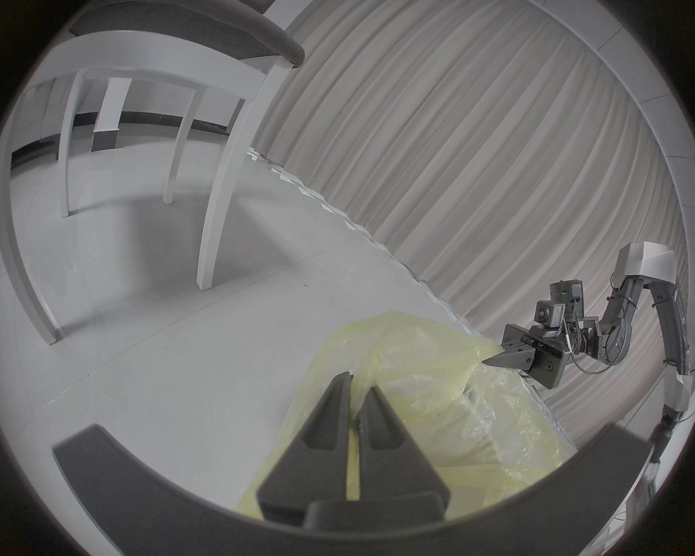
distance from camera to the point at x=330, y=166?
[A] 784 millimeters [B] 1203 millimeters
B
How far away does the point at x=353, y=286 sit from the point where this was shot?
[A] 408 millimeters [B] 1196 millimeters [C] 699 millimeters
C
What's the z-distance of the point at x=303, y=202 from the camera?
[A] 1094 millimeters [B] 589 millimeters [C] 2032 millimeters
A
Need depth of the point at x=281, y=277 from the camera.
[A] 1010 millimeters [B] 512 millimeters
B
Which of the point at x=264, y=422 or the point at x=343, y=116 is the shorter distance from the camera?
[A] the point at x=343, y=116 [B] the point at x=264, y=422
B
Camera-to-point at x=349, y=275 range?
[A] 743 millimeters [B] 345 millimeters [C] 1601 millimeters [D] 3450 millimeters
A
